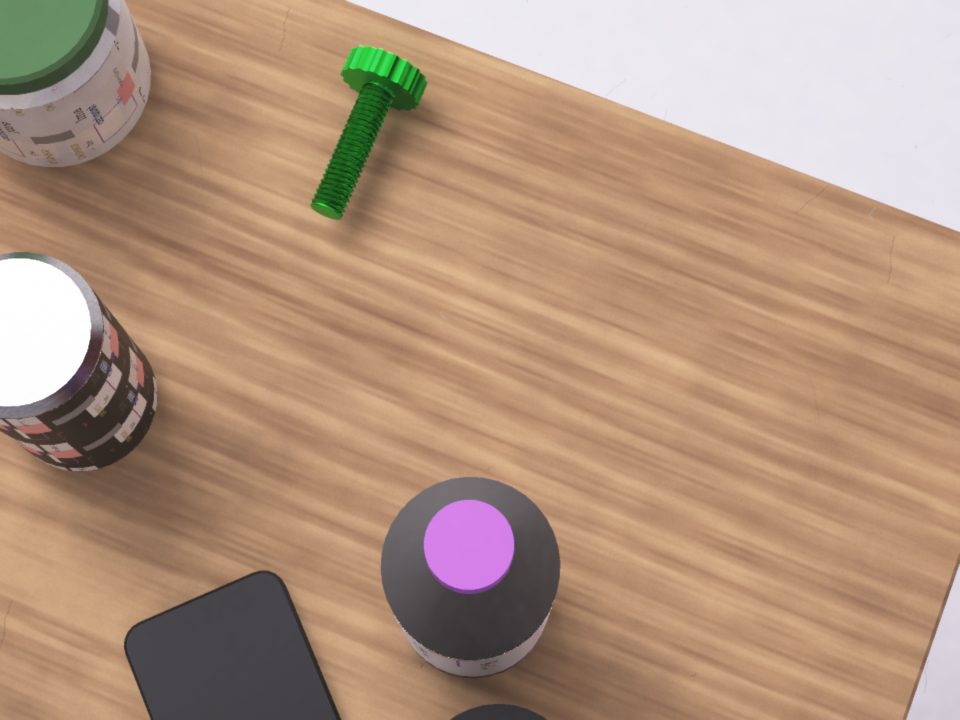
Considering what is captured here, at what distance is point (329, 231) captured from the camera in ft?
2.633

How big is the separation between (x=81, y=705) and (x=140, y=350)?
0.510 ft

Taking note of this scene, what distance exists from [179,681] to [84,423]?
12.5 centimetres

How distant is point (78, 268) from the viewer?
2.620ft

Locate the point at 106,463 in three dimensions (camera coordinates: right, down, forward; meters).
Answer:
(-0.164, 0.045, 0.767)

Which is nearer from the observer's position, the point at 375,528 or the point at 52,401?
the point at 52,401

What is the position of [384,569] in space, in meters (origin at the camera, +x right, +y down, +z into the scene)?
(-0.035, 0.076, 0.633)

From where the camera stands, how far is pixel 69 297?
669mm

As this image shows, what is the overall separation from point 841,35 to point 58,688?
112.2 cm

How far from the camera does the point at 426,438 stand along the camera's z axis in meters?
0.779

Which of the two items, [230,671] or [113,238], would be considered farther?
[113,238]

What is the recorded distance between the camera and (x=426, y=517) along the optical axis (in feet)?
2.028

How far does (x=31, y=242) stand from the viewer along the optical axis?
2.630 feet

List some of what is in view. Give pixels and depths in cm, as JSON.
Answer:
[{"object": "bolt", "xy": [374, 100], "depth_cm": 79.1}]

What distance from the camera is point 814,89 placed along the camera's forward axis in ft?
5.344

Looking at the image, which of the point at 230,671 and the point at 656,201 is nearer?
the point at 230,671

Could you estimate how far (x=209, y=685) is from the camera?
746 mm

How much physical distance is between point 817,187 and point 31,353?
36.4 cm
